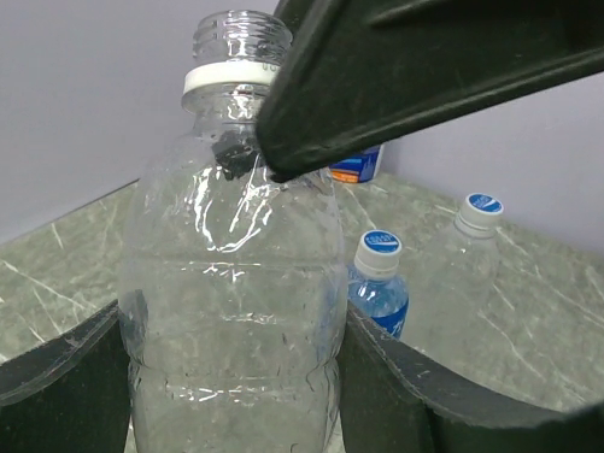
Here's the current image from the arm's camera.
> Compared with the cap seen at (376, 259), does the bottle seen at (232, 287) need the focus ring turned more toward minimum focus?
yes
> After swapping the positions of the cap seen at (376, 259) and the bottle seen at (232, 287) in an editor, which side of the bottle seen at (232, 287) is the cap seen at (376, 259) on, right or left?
left
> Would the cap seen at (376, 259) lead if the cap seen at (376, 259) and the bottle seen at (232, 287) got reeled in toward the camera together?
no
